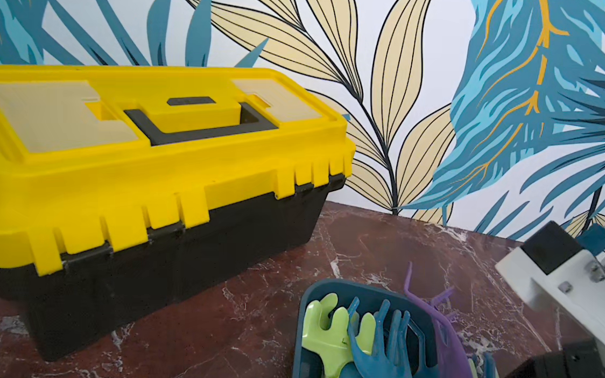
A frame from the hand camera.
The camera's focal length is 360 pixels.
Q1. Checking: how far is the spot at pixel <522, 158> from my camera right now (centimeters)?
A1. 62.7 centimeters

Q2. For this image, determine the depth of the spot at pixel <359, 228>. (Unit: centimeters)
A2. 59.4 centimeters

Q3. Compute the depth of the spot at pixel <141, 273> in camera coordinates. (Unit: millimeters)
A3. 319 millimeters

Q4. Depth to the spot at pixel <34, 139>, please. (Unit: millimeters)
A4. 252 millimeters

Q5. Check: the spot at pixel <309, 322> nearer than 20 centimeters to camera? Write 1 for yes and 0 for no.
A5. 0

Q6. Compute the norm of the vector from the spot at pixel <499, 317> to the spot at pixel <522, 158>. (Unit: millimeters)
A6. 273 millimeters

